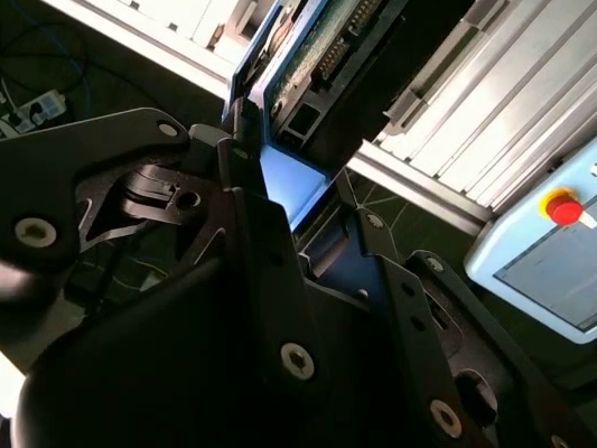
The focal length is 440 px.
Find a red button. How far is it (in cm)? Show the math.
Position in the image: (563, 210)
Edge pixels: (553, 198), (576, 221)
Span in pixels = √((576 - 553)² + (221 - 198)²) = 33 px
True span ≈ 3.0 cm
Distance from the camera = focal length · true span / span in pixels = 440 · 3.0 / 33 = 40.0 cm
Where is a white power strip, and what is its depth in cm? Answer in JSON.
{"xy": [48, 105], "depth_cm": 136.1}
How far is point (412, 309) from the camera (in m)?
0.09
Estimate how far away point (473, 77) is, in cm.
42.9
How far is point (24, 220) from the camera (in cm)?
7.0
